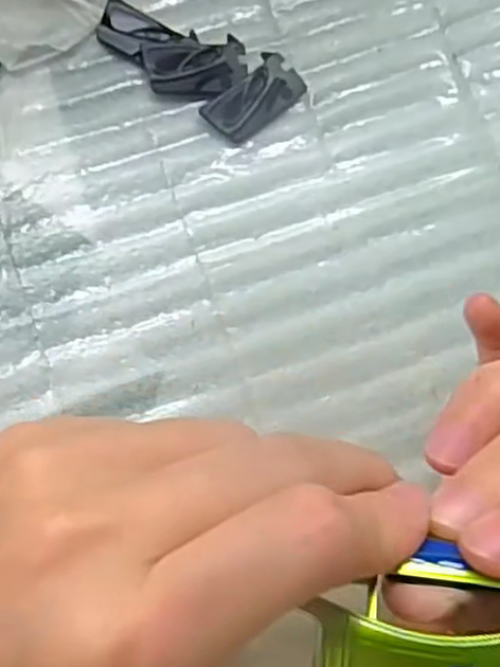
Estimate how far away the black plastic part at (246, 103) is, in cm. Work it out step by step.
Edge pixels: (219, 132), (292, 67)
Physical span ≈ 3.2 cm
Apparent span = √((292 − 219)² + (132 − 67)²) = 98 px
Focal length ≈ 750 px
Depth = focal length × physical span ÷ apparent span = 750 × 3.2 ÷ 98 = 24.5 cm
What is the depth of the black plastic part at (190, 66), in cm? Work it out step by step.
Edge pixels: (148, 80), (246, 65)
Physical span ≈ 3.2 cm
Apparent span = √((246 − 148)² + (80 − 65)²) = 99 px
Depth = focal length × physical span ÷ apparent span = 750 × 3.2 ÷ 99 = 24.2 cm
